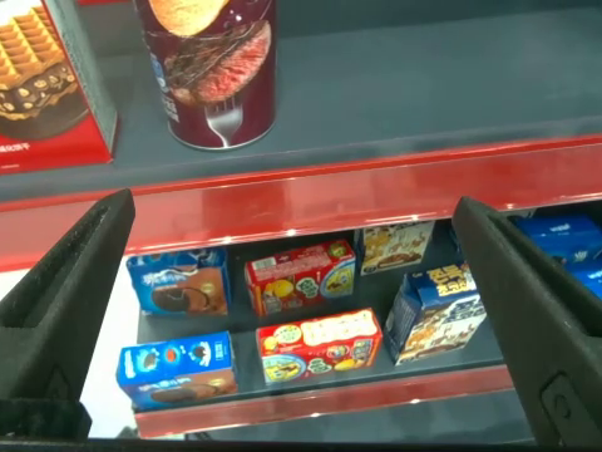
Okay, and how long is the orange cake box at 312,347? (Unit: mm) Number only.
134
